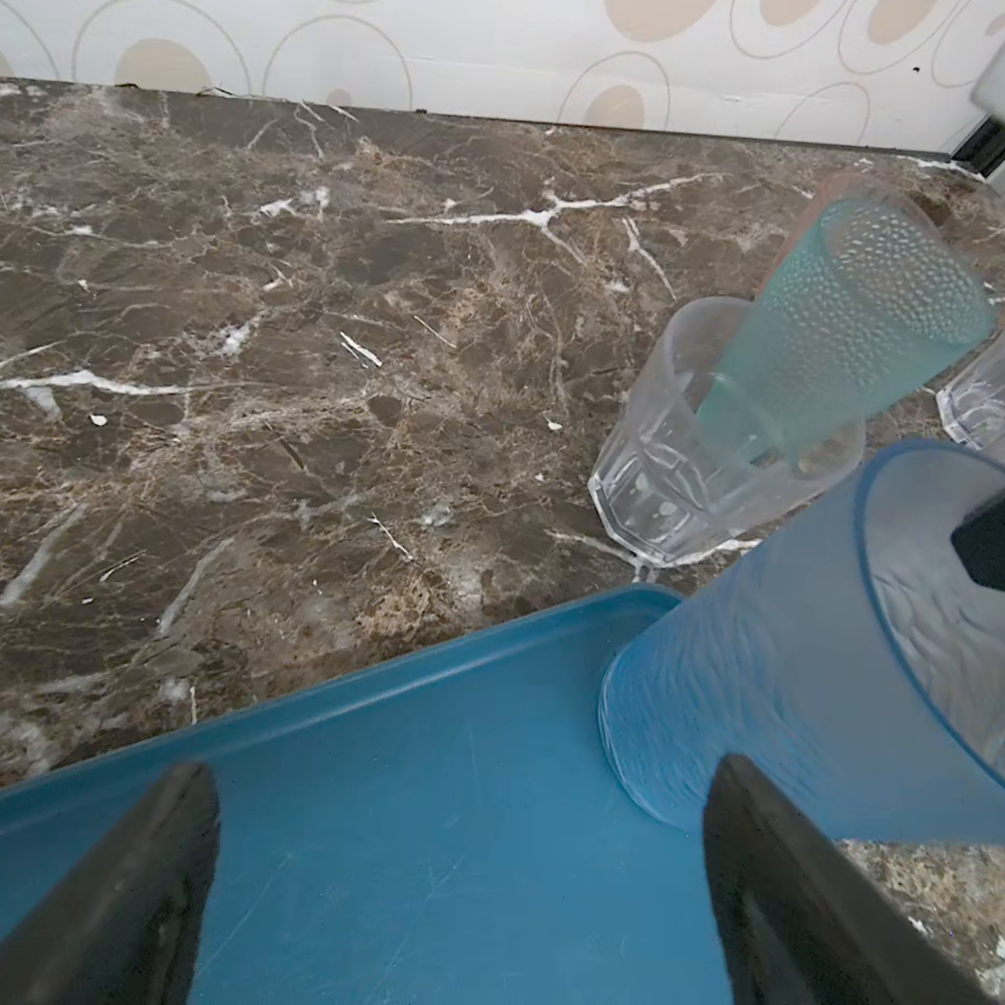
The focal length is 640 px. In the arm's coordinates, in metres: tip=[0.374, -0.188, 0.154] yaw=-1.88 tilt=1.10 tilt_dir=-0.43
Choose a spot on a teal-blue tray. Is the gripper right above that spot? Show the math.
Teal-blue tray: at (391, 813)
Spot straight below the gripper: (344, 872)
Gap right in the image ~ 0.014 m
Gap up in the image ~ 0.015 m
Image right, in the arm's axes = (cos(yaw), sin(yaw)) = (cos(-1.88), sin(-1.88)) = (-0.304, -0.953)
Image up, in the arm's axes = (-sin(yaw), cos(yaw)) = (0.953, -0.304)
Move = gap right * image right + gap up * image up = 0.014 * (-0.304, -0.953) + 0.015 * (0.953, -0.304) = (0.010, -0.018) m
Target = tip + move = (0.374, -0.188) + (0.010, -0.018) = (0.384, -0.206) m
Length of the move = sqrt(0.010**2 + (-0.018)**2) = 0.021 m
Lined up (within 0.02 m)? 0.021 >= 0.02, so no
